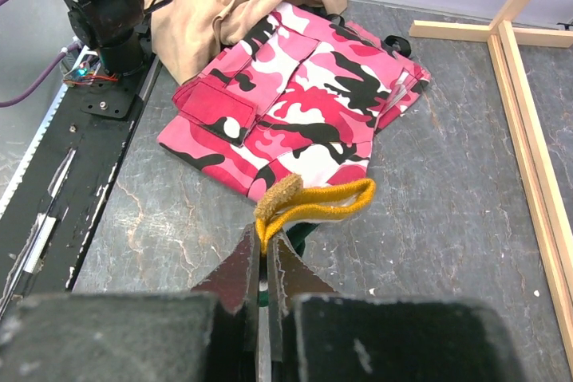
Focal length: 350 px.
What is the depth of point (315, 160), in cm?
44.7
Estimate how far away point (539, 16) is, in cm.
64.6
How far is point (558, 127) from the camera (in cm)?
51.5
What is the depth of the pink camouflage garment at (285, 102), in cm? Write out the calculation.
Actual size: about 26.0 cm
Edge pixels: (216, 57), (369, 157)
Size in the image = sqrt((369 - 216)^2 + (157 - 57)^2) = 183 px
Distance = focal length * actual size / size in the image = 350 * 26.0 / 183 = 49.7 cm
